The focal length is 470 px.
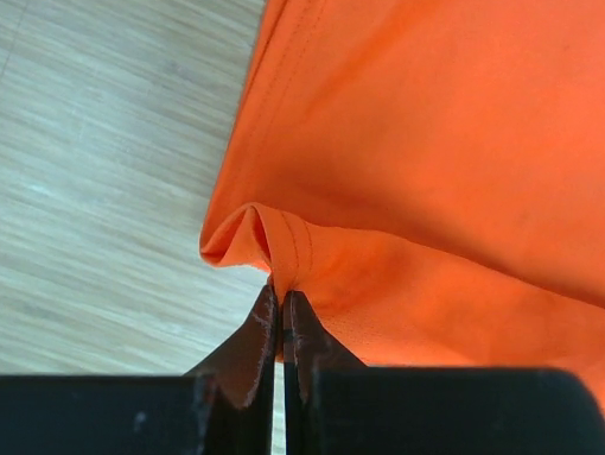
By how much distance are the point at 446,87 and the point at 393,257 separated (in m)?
0.079

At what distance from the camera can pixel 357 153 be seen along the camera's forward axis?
21.5 cm

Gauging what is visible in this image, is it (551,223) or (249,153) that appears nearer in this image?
(249,153)

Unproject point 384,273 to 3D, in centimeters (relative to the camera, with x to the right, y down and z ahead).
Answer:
(3.8, 2.1, 21.4)

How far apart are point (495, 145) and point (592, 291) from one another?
0.329 feet

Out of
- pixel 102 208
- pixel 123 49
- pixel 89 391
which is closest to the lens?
pixel 89 391

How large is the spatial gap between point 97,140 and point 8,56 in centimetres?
4.7

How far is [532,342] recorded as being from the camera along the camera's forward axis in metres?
0.237

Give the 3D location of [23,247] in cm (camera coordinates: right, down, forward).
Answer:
(-13.4, 1.0, 21.9)

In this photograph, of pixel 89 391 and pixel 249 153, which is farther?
pixel 249 153

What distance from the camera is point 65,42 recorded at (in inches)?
7.52

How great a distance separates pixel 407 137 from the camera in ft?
0.701

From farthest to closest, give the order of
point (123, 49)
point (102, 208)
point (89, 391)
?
1. point (102, 208)
2. point (123, 49)
3. point (89, 391)

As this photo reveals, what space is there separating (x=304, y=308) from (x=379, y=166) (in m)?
0.112

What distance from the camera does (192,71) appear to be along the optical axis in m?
0.198

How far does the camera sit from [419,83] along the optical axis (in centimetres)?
20.7

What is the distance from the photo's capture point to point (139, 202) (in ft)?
0.706

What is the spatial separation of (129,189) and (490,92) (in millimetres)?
168

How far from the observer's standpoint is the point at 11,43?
0.623ft

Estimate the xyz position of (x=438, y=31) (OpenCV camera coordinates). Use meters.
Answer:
(0.057, -0.083, 0.199)

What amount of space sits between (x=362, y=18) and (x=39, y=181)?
0.159m

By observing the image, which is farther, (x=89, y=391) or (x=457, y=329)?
(x=457, y=329)

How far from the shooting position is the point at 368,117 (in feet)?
0.688
